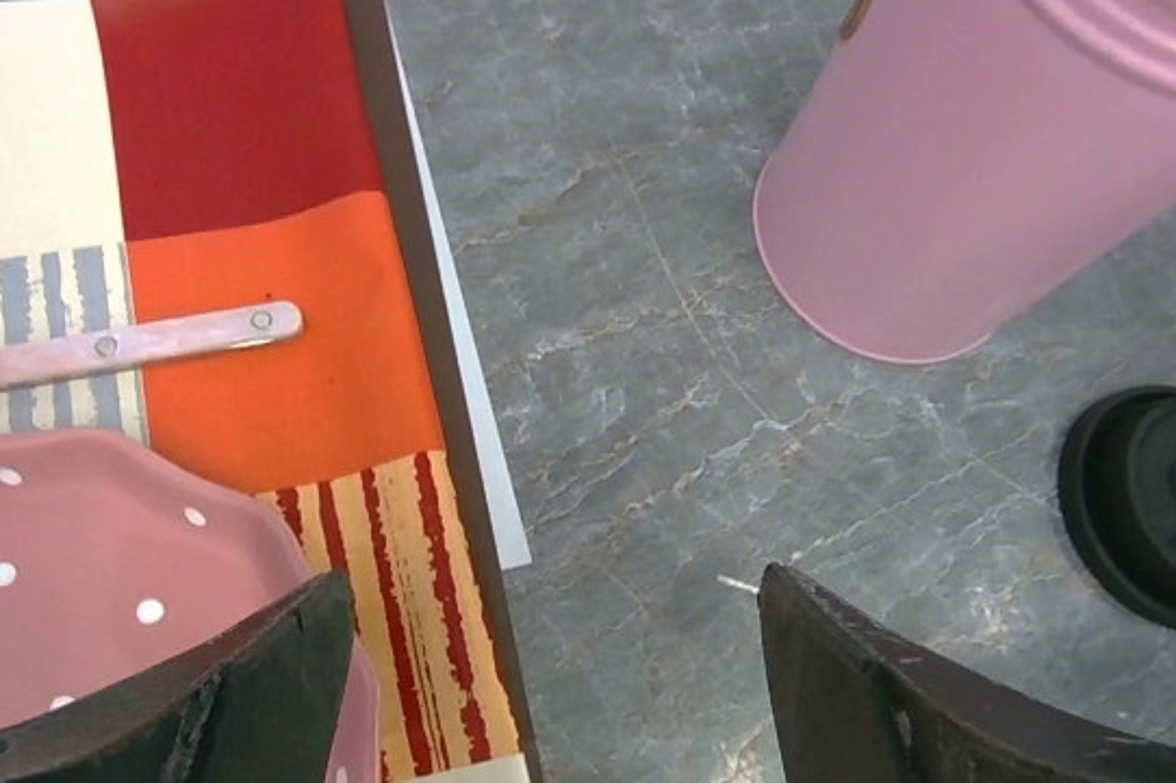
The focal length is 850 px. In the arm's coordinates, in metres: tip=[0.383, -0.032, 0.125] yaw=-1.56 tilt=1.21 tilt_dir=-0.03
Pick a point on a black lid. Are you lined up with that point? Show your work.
Black lid: pixel (1153, 460)
Spot straight below the gripper: (519, 666)
Gap right in the picture ≈ 0.216 m
Gap up in the picture ≈ 0.070 m
Picture right, in the arm's axes = (cos(yaw), sin(yaw)) = (cos(-1.56), sin(-1.56)) = (0.011, -1.000)
Picture up, in the arm's axes = (-sin(yaw), cos(yaw)) = (1.000, 0.011)
Move = gap right · picture right + gap up · picture up = 0.216 · (0.011, -1.000) + 0.070 · (1.000, 0.011) = (0.072, -0.215) m
Target = tip + move = (0.383, -0.032) + (0.072, -0.215) = (0.455, -0.247) m
Distance to move = √(0.072² + (-0.215)²) = 0.227 m
Lined up (within 0.02 m)? 0.227 ≥ 0.02, so no
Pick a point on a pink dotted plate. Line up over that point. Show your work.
Pink dotted plate: pixel (5, 536)
Spot straight below the gripper: (519, 666)
Gap right in the picture ≈ -0.144 m
Gap up in the picture ≈ 0.031 m
Picture right, in the arm's axes = (cos(yaw), sin(yaw)) = (cos(-1.56), sin(-1.56)) = (0.011, -1.000)
Picture up, in the arm's axes = (-sin(yaw), cos(yaw)) = (1.000, 0.011)
Move = gap right · picture right + gap up · picture up = -0.144 · (0.011, -1.000) + 0.031 · (1.000, 0.011) = (0.029, 0.144) m
Target = tip + move = (0.383, -0.032) + (0.029, 0.144) = (0.412, 0.112) m
Distance to move = √(0.029² + 0.144²) = 0.147 m
Already lined up (within 0.02 m)? 0.147 ≥ 0.02, so no
